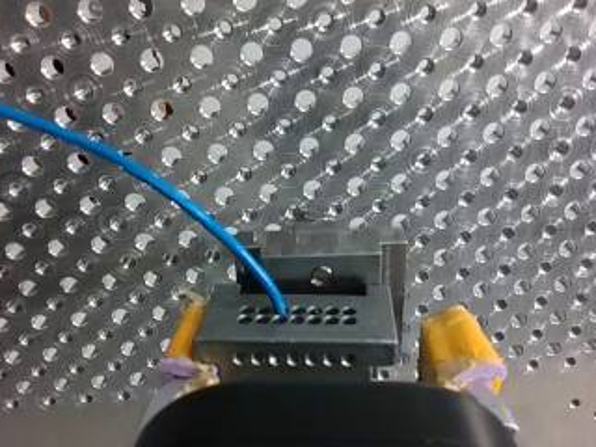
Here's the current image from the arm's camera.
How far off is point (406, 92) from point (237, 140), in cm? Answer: approximately 7 cm
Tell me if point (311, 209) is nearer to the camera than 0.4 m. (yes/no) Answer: yes
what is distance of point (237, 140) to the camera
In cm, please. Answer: approximately 24 cm
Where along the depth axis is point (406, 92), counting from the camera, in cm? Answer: approximately 24 cm
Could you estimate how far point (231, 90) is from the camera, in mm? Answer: approximately 235 mm
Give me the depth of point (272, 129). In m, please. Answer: approximately 0.24 m
